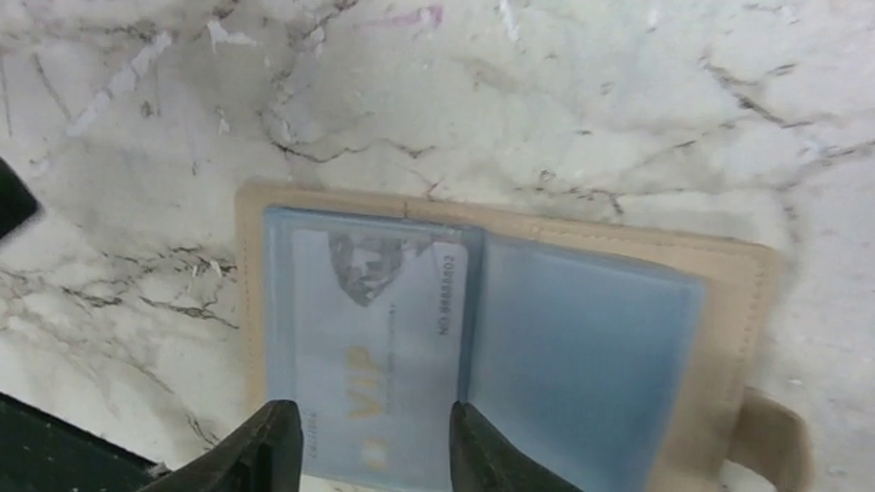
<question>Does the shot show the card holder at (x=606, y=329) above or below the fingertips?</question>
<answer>above</answer>
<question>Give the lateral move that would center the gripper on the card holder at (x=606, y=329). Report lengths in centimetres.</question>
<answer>6.0 cm right</answer>
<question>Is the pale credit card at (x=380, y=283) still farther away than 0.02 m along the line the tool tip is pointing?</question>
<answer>yes</answer>
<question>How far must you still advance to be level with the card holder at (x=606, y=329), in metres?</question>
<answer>0.022 m</answer>
